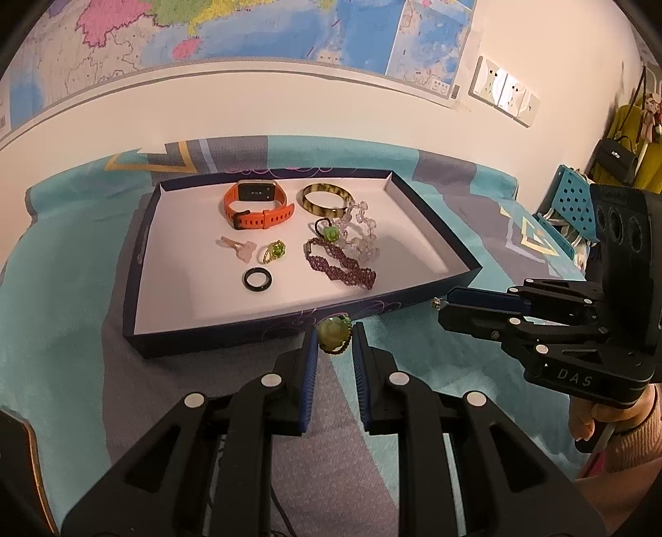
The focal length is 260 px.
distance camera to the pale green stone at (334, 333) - 12.6 cm.
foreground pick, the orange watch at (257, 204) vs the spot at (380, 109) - The orange watch at (257, 204).
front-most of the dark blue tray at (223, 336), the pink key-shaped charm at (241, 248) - The dark blue tray.
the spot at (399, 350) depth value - 17.9 cm.
